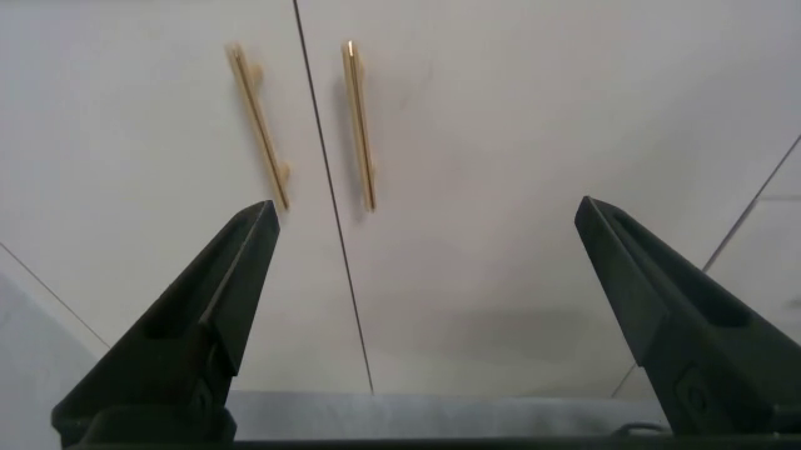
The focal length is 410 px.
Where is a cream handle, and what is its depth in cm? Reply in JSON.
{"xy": [245, 73], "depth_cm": 29.2}
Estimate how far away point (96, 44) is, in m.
0.289
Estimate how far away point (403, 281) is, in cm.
49.1
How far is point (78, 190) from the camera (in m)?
0.400
